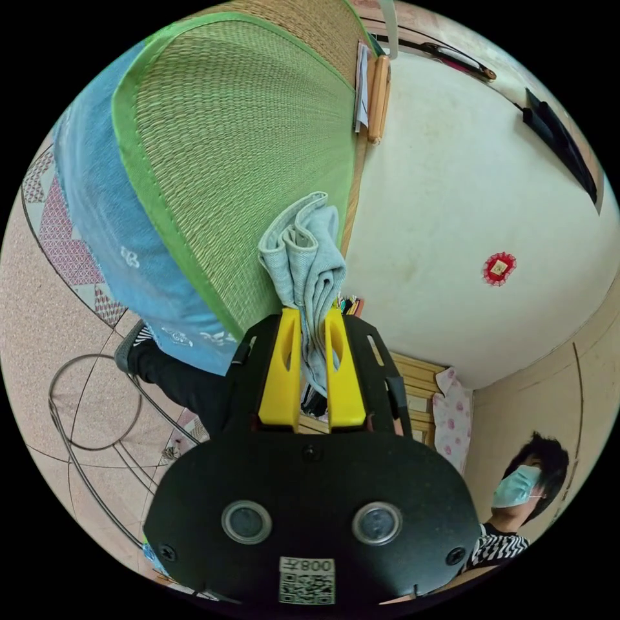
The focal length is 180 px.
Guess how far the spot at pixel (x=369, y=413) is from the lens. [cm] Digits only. 6.3
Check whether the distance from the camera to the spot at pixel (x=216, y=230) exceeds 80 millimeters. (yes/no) yes
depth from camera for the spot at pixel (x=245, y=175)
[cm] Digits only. 11.0
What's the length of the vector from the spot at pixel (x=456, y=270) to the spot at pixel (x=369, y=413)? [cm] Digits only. 98.4
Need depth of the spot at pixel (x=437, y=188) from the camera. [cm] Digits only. 48.1
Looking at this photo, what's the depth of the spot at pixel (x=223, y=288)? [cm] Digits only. 13.5
